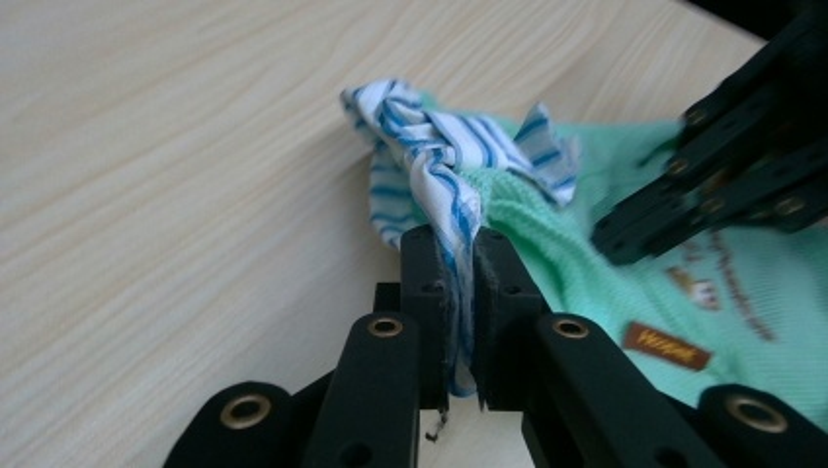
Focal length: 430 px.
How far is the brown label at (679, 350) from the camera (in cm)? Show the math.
True span ≈ 3.4 cm
Edges: (628, 334), (708, 360)
Span in pixels = √((708 − 628)² + (360 − 334)²) = 84 px
Distance = focal length × true span / span in pixels = 430 × 3.4 / 84 = 17.4 cm
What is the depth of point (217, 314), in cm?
16.0
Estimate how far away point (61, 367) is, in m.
0.143
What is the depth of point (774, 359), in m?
0.174
